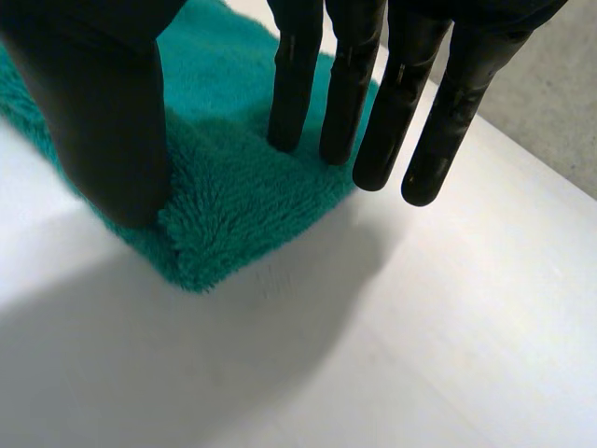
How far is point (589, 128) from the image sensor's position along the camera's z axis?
0.511 meters

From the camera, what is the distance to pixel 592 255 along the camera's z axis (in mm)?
322

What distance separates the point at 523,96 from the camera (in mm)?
540

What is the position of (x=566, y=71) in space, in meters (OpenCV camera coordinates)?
(0.376, -0.207, 0.504)

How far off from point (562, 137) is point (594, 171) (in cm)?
6.5

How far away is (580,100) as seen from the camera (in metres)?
0.506

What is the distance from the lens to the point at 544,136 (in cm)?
54.3

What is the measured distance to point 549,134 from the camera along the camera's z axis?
539 mm

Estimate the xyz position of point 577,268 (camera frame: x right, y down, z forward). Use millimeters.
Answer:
(219, 37, 282)

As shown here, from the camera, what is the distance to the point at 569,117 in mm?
519

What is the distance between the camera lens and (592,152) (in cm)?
51.9

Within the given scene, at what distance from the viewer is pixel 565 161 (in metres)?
0.539

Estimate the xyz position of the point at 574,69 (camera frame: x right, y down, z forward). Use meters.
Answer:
(0.382, -0.207, 0.499)
